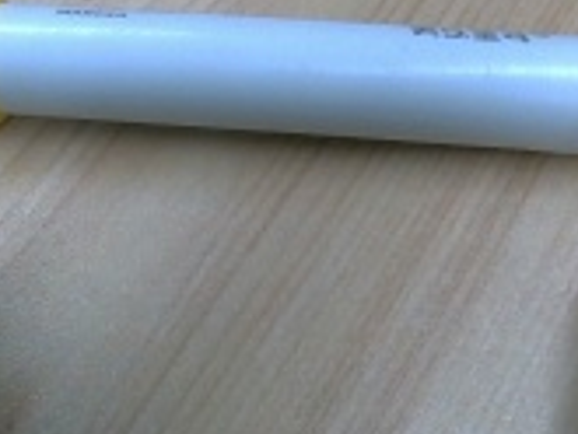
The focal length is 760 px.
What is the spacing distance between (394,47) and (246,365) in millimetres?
44

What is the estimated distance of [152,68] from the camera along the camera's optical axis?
9.6cm

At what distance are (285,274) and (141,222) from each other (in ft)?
0.067

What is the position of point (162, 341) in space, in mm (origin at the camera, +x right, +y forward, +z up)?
(-16, 95, -16)

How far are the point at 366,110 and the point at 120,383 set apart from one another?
4.6 cm

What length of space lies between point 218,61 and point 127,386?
0.042 metres

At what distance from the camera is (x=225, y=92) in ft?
0.318

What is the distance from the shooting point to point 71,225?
0.330 feet

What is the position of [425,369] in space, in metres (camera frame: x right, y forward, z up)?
(0.017, 0.096, -0.019)

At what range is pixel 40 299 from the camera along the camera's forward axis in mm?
96

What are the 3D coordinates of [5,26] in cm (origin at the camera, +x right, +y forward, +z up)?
(-3.6, 9.5, 2.4)

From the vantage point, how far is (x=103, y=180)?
104 mm

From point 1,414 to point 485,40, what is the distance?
0.250ft

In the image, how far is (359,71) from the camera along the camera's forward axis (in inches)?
3.83

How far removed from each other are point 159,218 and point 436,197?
38mm

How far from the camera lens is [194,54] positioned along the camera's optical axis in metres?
0.096

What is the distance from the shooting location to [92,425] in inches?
3.52

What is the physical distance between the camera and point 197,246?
0.101 meters
